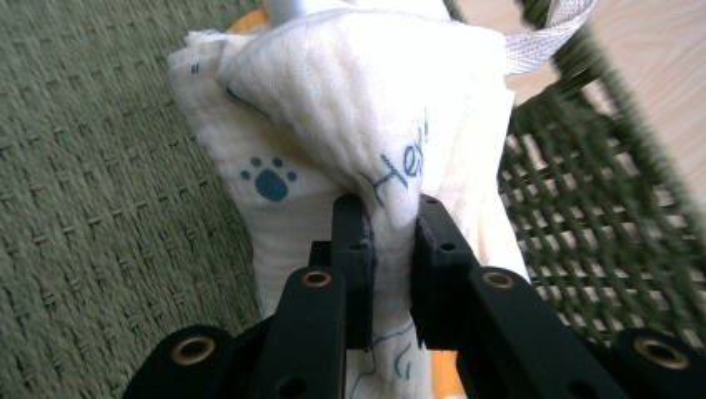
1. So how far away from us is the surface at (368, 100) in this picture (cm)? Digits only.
8.8
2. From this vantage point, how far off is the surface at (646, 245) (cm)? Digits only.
14.0
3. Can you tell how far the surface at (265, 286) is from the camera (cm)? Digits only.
13.1
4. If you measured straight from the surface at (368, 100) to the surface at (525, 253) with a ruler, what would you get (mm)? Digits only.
160
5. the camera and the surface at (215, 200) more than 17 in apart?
No.
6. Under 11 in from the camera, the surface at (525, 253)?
Yes.
